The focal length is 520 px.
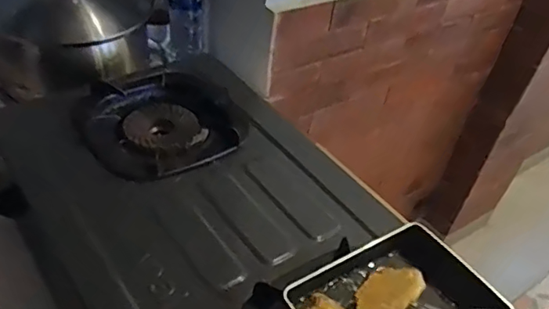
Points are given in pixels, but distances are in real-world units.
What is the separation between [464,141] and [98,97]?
1299 millimetres

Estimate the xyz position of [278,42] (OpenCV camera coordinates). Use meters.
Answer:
(0.007, -0.205, 0.976)

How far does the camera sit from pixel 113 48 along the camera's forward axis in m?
0.923

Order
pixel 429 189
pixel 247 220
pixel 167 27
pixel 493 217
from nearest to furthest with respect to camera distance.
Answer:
pixel 247 220 < pixel 167 27 < pixel 429 189 < pixel 493 217

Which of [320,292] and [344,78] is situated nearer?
[320,292]

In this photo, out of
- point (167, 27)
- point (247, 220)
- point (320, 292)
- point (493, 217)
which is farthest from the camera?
point (493, 217)

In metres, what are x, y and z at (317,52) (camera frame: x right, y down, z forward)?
(0.085, -0.203, 1.059)

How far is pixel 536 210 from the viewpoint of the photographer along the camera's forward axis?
2292mm

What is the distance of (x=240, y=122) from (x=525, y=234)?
5.890ft

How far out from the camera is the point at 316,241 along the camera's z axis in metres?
0.625

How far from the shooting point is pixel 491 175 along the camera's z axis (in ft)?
5.806

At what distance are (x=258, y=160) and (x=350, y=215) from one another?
0.142m

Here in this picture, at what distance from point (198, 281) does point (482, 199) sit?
5.126 feet

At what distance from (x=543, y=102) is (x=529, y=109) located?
0.099 m

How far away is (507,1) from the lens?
1.378 meters

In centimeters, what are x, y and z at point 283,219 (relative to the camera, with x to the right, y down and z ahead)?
(1.2, 8.2, 64.8)

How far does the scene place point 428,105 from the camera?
1479mm

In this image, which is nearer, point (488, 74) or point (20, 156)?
point (20, 156)

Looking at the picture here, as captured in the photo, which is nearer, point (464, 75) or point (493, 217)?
point (464, 75)

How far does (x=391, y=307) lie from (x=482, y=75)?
125.0 cm

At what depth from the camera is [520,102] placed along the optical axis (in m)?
1.550

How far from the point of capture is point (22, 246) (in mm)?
656

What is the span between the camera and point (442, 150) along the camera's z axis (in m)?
1.722
